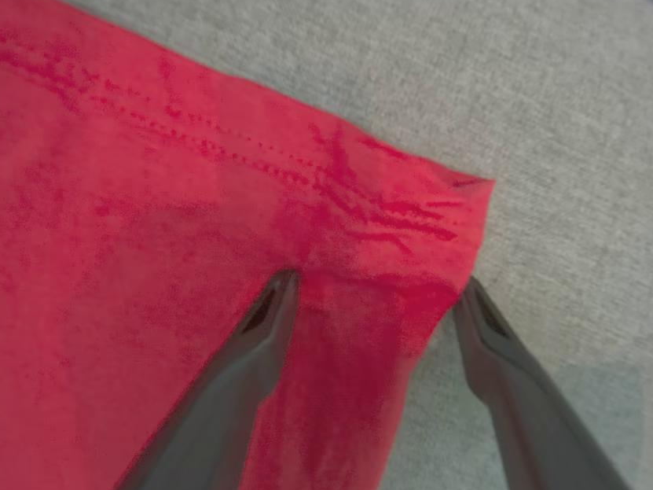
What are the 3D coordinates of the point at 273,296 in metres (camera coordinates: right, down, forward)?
(-0.012, 0.012, 0.089)

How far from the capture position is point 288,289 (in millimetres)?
91

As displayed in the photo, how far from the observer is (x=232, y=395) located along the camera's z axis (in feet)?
0.224

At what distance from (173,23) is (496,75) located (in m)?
0.091

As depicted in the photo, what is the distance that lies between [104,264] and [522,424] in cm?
10.0

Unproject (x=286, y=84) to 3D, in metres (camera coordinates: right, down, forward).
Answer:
(-0.011, -0.043, 0.104)

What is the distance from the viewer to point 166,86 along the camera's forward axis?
103 mm

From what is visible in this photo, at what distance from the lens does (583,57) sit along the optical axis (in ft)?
0.362

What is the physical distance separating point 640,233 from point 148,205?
0.142 meters

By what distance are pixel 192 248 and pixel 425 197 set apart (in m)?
0.060

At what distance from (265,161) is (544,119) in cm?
8.3

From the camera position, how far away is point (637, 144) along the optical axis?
0.365 feet

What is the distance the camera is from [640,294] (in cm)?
11.0

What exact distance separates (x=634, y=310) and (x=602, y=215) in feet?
0.101

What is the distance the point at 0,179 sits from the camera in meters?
0.099

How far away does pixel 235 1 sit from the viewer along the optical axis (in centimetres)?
10.4

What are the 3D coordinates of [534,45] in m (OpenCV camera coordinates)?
(0.062, -0.060, 0.110)

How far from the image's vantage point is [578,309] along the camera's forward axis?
0.109m
